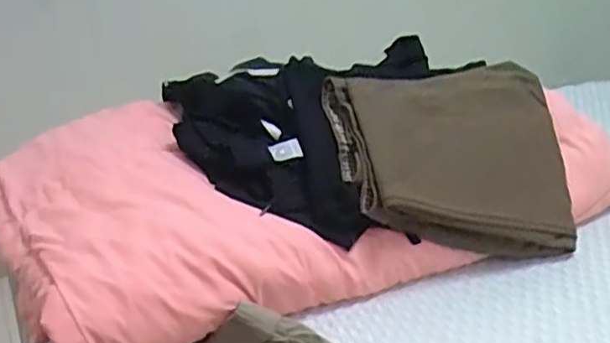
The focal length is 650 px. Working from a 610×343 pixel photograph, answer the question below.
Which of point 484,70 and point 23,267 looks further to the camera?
point 484,70

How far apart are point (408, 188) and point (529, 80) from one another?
0.337 meters

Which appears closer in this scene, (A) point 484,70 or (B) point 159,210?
(B) point 159,210

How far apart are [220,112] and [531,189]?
445 mm

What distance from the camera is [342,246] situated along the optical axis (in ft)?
2.500

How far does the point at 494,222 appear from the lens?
2.679 feet

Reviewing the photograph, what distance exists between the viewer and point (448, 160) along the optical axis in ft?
2.676

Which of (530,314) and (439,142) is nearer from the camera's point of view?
(530,314)

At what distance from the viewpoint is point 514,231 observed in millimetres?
833

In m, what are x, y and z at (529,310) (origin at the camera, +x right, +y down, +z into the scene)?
(0.263, 0.163, 0.763)

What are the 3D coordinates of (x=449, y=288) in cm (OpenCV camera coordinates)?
(17.7, 14.4, 79.8)

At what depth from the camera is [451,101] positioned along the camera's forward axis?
918 millimetres

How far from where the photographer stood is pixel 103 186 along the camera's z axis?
79.1 centimetres

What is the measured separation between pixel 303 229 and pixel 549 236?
1.103 ft

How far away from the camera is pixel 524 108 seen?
0.943m

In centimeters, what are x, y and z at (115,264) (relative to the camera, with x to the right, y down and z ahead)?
(-19.6, 9.6, 66.8)

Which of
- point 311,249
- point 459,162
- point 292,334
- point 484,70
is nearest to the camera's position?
point 292,334

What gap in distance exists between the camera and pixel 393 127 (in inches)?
31.89

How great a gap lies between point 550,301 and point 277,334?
347mm

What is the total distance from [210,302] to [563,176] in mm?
523

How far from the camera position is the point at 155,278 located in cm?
67.0

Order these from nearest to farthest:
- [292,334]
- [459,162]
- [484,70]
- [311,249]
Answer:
[292,334], [311,249], [459,162], [484,70]

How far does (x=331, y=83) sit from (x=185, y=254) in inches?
12.54
